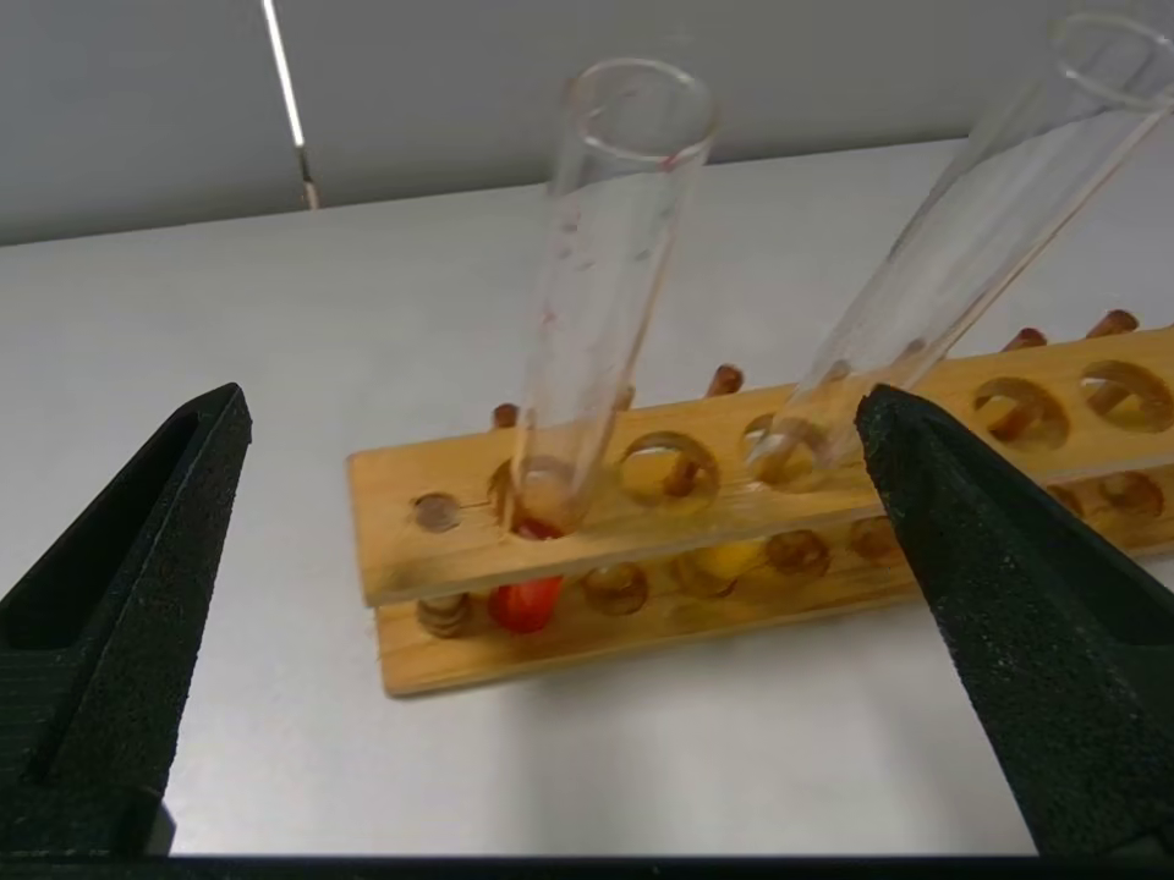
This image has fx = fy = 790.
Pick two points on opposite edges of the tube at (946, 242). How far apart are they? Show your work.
True span ≈ 1.8 cm
Endpoints: (915, 214), (1001, 293)
Apparent span = √((1001 − 915)² + (293 − 214)²) = 117 px
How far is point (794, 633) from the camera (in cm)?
24.9
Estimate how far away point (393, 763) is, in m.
0.228
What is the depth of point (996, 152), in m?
0.107
